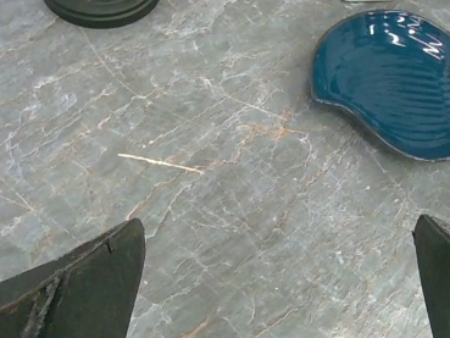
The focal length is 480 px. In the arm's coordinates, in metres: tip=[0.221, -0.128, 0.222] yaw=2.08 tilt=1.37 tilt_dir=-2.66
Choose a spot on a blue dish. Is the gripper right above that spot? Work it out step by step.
Blue dish: pixel (428, 93)
Where the gripper would land: (240, 335)
Offset right in the picture: about 0.167 m
Offset up in the picture: about 0.218 m
Picture right, in the arm's axes = (cos(yaw), sin(yaw)) = (cos(2.08), sin(2.08)) = (-0.487, 0.873)
Picture up, in the arm's axes = (-sin(yaw), cos(yaw)) = (-0.873, -0.487)
Move = offset right * picture right + offset up * picture up = 0.167 * (-0.487, 0.873) + 0.218 * (-0.873, -0.487) = (-0.272, 0.040) m
Target = tip + move = (0.221, -0.128) + (-0.272, 0.040) = (-0.051, -0.088) m
Length of the move = sqrt((-0.272)^2 + 0.040^2) = 0.275 m
Lined up (within 0.02 m)? 0.275 >= 0.02, so no
